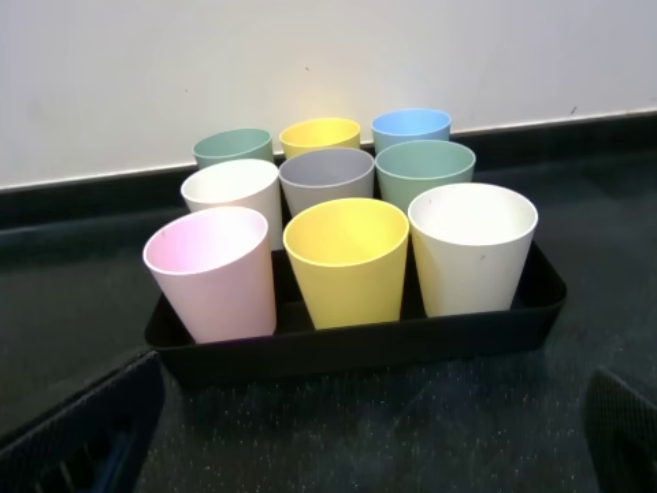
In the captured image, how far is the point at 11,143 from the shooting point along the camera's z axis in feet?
1.576

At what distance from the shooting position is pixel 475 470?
0.223 m

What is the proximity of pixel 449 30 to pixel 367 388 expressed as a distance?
1.126ft

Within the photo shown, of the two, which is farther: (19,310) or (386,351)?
(19,310)

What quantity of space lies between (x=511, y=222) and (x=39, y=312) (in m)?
0.387

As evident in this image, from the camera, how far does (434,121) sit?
1.347 feet

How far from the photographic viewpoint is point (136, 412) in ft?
0.293

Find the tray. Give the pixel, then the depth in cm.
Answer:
[360, 344], 27.2 cm

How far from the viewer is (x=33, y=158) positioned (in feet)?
1.603

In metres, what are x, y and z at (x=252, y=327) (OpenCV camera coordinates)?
(-0.049, 0.053, 0.293)

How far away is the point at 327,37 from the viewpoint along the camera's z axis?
42.2cm

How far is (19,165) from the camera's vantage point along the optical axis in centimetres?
49.3

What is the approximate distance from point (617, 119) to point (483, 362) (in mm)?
352

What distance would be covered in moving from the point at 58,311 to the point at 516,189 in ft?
1.458

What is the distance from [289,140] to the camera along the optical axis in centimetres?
41.4

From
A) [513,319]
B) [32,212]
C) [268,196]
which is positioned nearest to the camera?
[513,319]

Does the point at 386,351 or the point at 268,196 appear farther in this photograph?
the point at 268,196

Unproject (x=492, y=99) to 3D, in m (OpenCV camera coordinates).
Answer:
(0.173, -0.155, 0.458)
